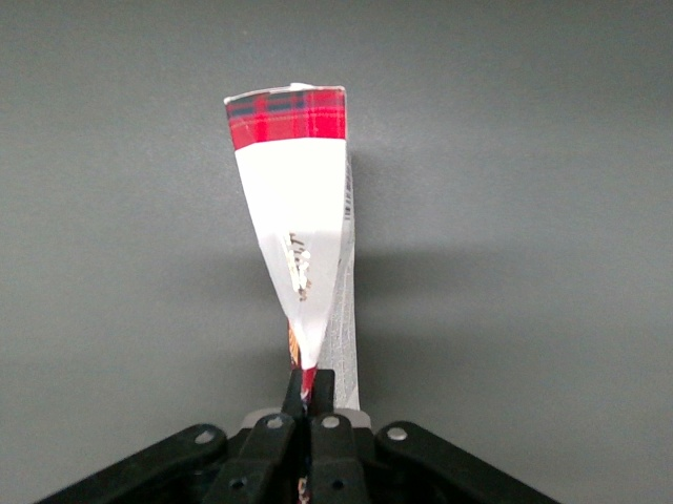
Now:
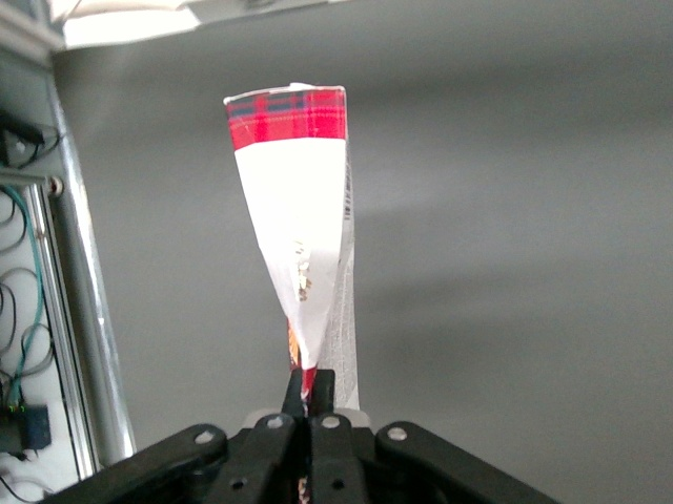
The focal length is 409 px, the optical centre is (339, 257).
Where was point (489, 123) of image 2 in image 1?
out of view
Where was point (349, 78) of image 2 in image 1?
out of view
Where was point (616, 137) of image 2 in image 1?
out of view
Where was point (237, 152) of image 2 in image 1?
moved
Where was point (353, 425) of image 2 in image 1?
on the gripper
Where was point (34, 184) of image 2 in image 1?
out of view
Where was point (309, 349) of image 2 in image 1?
moved
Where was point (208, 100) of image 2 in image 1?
out of view
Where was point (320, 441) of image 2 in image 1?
on the gripper
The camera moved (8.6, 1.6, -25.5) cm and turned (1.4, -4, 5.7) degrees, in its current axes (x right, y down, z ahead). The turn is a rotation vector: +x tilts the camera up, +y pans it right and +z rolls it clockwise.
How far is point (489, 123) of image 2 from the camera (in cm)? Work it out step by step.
Match in image 1: out of view, so can't triangulate
Depth by eye ≈ 48.0 cm
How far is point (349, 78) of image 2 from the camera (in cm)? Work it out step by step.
Match in image 1: out of view, so can't triangulate
Depth by eye ≈ 48.9 cm
